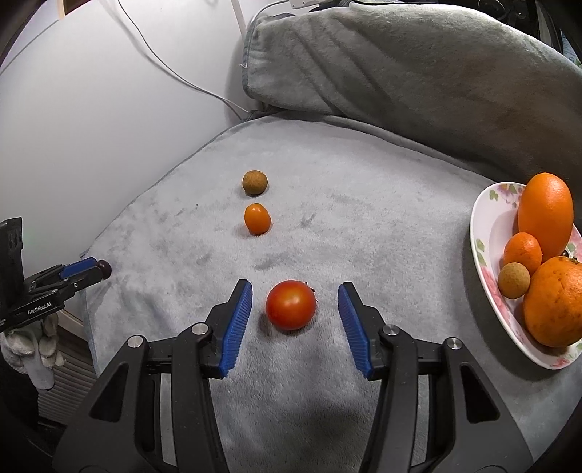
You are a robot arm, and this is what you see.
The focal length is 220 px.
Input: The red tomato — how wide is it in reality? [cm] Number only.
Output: 3.1
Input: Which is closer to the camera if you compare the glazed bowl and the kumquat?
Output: glazed bowl
